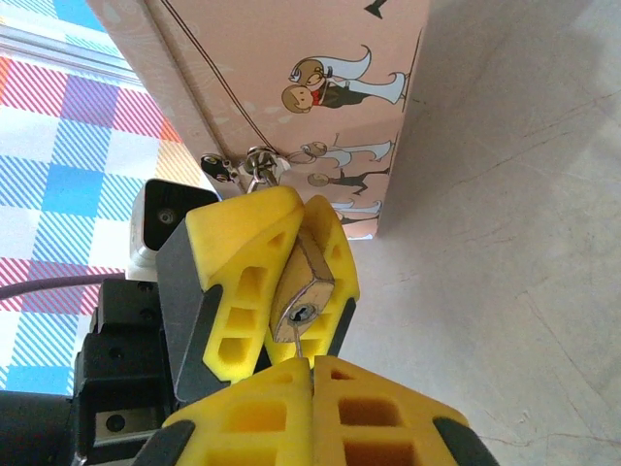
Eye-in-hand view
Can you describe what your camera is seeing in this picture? Yellow gripper fingers hold a small brass padlock with a thin piece of metal at its keyhole, next to a pink box decorated with cartoon couples on a pale grey surface.
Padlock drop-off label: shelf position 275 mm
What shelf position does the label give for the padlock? The label gives a shelf position of 275 mm.
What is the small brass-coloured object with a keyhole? A padlock
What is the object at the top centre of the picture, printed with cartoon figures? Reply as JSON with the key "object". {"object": "pink box"}
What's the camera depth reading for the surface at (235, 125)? 13.9 centimeters.
